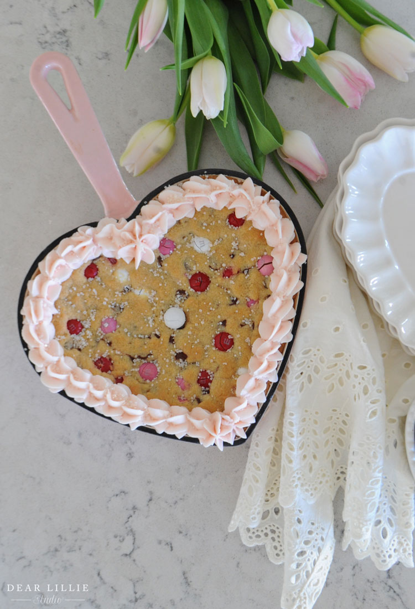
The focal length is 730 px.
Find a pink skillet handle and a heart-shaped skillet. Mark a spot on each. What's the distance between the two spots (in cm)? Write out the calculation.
Pink skillet handle: pixel (82, 133), depth ~ 50.0 cm
Heart-shaped skillet: pixel (175, 282), depth ~ 52.5 cm
Offset in the image plane ~ 11.8 cm
Depth offset = 52.5 - 50.0 = 2.5 cm
Distance = sqrt(offset in the image plane**2 + depth offset**2) = sqrt(11.8**2 + 2.5**2) = 12.1 cm
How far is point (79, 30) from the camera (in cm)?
56.7
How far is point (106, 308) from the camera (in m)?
0.519
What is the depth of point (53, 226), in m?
0.565
